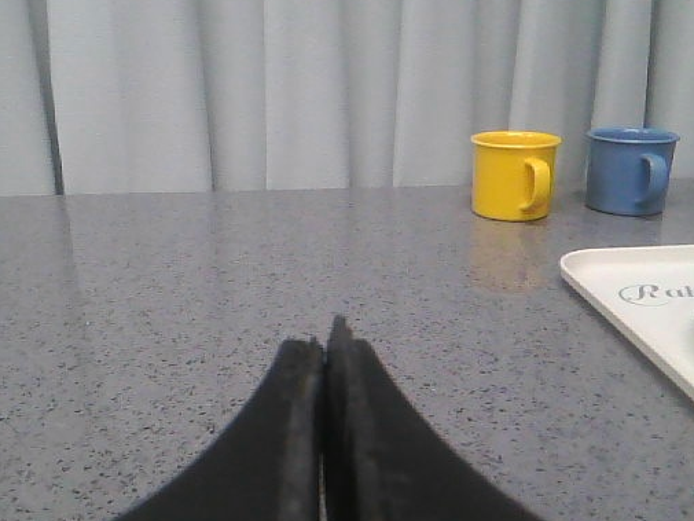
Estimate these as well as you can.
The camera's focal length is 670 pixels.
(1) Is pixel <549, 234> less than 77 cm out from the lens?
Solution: yep
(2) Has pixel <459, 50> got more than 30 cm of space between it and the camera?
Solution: yep
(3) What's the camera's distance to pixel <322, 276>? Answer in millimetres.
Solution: around 467 mm
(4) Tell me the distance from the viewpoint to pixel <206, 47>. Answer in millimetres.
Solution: around 662 mm
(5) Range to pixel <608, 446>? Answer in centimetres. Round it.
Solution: around 29 cm
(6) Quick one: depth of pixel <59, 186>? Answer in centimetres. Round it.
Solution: around 70 cm
